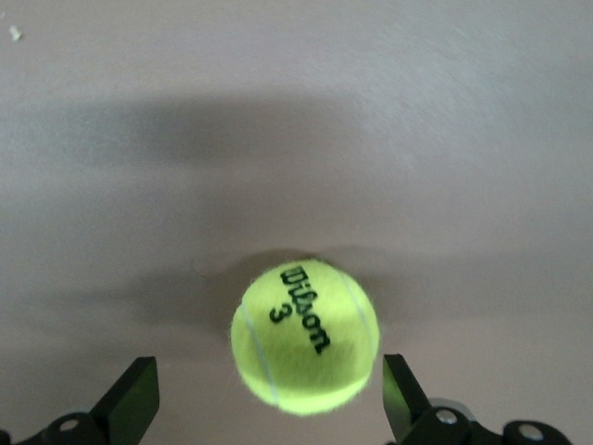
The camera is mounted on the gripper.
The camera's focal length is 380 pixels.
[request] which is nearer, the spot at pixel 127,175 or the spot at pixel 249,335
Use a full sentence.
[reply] Of the spot at pixel 127,175 and the spot at pixel 249,335, nearest the camera position is the spot at pixel 249,335.
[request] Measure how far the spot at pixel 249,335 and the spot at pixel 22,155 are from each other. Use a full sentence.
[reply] Taking depth into account, the spot at pixel 249,335 and the spot at pixel 22,155 are 6.0 inches apart.
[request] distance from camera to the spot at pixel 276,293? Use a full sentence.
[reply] The camera sees the spot at pixel 276,293 at a depth of 6.4 inches.
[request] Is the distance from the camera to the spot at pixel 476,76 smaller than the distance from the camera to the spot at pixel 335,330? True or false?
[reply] False
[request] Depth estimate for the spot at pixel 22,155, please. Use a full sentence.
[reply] Measured from the camera, the spot at pixel 22,155 is 7.8 inches away.
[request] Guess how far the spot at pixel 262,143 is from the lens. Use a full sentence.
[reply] From the lens, the spot at pixel 262,143 is about 7.6 inches away.
